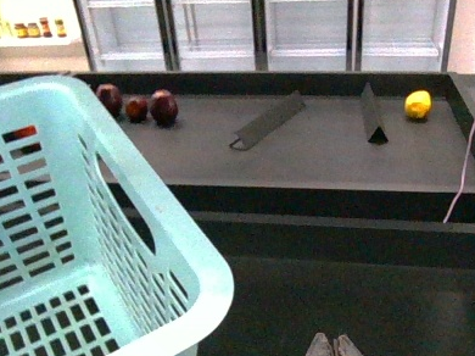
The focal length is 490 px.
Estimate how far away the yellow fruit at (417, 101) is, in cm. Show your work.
Physical span ≈ 8.4 cm
Edges: (417, 90), (417, 121)
Span in the image = 121 − 90 = 31 px
Depth = focal length × physical span ÷ span in the image = 490 × 8.4 ÷ 31 = 132.8 cm
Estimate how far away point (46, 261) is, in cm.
46.6
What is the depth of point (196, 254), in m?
0.266
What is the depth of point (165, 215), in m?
0.286
